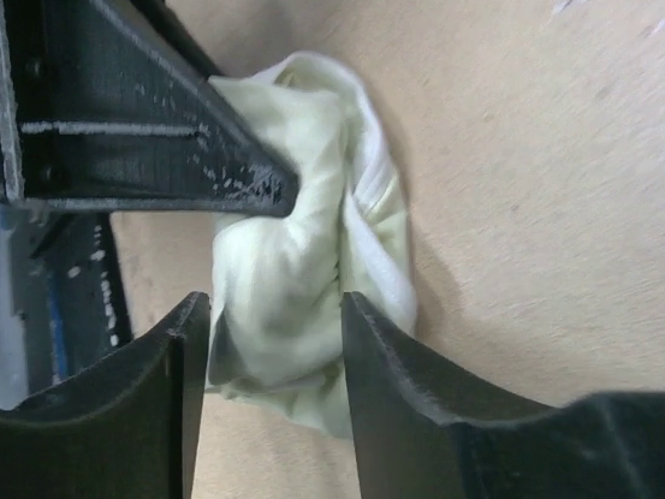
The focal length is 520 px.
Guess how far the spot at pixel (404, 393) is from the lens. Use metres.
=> The estimated depth of the spot at pixel (404, 393) from the camera is 0.079 m.
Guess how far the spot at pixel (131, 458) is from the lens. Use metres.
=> The estimated depth of the spot at pixel (131, 458) from the camera is 0.062 m.
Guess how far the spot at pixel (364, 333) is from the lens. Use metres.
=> The estimated depth of the spot at pixel (364, 333) from the camera is 0.109 m.
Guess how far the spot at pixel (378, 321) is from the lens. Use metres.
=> The estimated depth of the spot at pixel (378, 321) from the camera is 0.118 m.
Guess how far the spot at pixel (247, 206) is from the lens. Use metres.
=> The estimated depth of the spot at pixel (247, 206) from the camera is 0.151 m.
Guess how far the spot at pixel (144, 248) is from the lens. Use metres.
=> The estimated depth of the spot at pixel (144, 248) from the camera is 0.254 m.
